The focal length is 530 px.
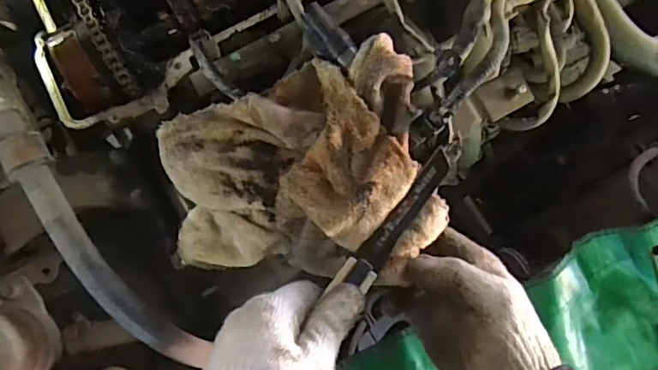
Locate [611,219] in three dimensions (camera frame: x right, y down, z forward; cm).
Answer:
(30.6, 3.8, 57.4)

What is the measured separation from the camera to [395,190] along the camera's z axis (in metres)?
0.382

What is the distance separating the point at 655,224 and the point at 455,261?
0.247m

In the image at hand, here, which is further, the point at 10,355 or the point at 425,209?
the point at 10,355

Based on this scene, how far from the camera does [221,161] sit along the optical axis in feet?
1.330

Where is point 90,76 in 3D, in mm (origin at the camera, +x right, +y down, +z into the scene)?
(-211, -96, 468)

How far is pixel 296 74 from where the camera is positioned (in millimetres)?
420

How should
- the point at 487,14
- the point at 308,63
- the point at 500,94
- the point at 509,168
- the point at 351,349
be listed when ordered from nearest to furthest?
1. the point at 487,14
2. the point at 308,63
3. the point at 500,94
4. the point at 351,349
5. the point at 509,168

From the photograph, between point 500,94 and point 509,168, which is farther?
point 509,168

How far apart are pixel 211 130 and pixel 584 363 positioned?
1.328ft

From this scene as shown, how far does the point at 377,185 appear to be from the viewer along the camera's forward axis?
0.375 metres

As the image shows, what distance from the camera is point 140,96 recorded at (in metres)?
0.479

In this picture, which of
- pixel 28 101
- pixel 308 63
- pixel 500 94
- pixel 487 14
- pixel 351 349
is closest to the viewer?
pixel 487 14

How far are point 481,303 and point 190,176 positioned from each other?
9.13 inches

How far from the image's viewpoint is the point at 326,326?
0.353 m

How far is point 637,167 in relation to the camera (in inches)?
21.57

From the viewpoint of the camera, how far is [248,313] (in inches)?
13.75

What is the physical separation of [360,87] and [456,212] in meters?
0.650

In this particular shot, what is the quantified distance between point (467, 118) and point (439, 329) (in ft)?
0.646

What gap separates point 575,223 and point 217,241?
1.385ft

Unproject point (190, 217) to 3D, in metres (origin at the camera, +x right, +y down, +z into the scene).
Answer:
(-0.114, 0.027, 0.438)

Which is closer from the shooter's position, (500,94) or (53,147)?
(500,94)

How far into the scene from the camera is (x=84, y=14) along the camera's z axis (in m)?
0.453
